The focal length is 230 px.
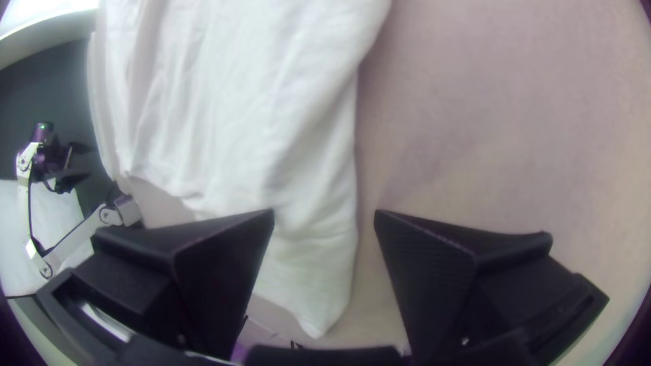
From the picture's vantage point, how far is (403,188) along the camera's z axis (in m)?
0.104

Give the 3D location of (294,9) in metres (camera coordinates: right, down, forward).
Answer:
(-0.014, -0.066, 0.090)

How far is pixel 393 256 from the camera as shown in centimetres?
8.4

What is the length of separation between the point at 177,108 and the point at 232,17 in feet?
0.349

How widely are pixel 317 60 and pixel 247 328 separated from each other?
46.0 cm

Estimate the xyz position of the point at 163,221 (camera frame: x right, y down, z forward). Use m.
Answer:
(-0.285, 0.117, 0.324)

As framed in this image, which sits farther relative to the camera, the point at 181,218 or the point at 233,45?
the point at 181,218

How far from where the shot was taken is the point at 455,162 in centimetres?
8.9

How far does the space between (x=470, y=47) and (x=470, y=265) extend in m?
0.076

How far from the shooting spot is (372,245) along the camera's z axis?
4.88 inches

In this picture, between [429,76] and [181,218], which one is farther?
[181,218]

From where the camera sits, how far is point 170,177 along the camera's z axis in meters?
0.219

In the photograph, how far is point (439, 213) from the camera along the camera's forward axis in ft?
0.326

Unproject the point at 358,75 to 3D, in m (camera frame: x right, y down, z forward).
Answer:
(0.014, -0.035, 0.096)

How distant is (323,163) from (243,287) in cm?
6.3

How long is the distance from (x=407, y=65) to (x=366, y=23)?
0.024 metres

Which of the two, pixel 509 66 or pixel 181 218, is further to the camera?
pixel 181 218

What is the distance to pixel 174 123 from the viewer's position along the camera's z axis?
18.5cm

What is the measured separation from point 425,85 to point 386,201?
58mm

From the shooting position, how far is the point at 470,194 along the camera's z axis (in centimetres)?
8.9

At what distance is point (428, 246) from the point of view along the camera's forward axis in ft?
0.199

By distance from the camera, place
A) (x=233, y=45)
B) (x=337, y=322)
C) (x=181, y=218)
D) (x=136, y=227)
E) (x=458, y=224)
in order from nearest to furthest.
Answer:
(x=458, y=224) → (x=233, y=45) → (x=337, y=322) → (x=181, y=218) → (x=136, y=227)

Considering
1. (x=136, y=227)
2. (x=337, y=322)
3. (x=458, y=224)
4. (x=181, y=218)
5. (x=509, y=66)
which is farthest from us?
(x=136, y=227)
